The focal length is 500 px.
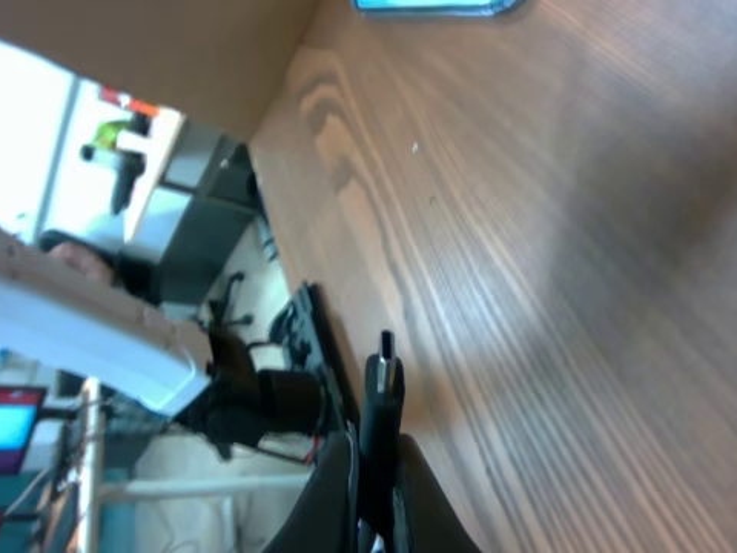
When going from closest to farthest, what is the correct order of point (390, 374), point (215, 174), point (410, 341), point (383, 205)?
point (390, 374), point (410, 341), point (383, 205), point (215, 174)

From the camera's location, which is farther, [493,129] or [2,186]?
[2,186]

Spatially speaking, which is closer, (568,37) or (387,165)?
(568,37)

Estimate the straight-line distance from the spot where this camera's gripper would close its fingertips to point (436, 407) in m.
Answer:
0.317

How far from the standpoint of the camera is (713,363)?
0.822 feet

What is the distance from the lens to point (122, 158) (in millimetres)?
2003

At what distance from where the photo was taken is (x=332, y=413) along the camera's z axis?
478 millimetres

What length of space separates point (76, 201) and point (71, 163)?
8.01 inches

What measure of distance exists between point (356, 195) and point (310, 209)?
4.03 inches

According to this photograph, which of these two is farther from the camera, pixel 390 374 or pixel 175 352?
pixel 175 352

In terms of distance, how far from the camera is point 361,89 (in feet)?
1.917

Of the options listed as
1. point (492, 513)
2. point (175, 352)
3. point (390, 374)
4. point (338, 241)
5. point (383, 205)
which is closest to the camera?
point (390, 374)

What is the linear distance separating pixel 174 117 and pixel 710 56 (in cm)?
186.2

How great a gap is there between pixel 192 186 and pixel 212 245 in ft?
1.525

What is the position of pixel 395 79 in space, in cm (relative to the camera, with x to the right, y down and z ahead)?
(2.9, -21.1, 53.1)

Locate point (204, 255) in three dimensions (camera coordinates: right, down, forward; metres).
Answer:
(-0.921, -0.117, 2.822)

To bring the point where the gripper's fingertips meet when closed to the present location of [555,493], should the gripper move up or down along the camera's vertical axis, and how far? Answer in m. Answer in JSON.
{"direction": "down", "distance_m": 0.100}

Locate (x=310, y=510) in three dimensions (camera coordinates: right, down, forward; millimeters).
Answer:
(-7, 30, 64)

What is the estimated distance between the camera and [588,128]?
0.333m

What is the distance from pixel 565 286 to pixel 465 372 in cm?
10.3

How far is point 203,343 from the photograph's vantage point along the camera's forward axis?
0.421 m

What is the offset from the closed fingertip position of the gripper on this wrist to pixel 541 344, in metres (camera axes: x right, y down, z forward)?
(0.115, 0.011, 0.239)

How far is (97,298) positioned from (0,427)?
1287mm

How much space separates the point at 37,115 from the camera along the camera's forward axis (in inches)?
81.31

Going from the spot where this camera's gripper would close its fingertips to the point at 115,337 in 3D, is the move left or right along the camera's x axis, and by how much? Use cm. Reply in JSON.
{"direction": "left", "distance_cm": 17.5}

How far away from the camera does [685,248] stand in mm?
271

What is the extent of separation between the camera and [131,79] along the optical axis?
2.414 feet
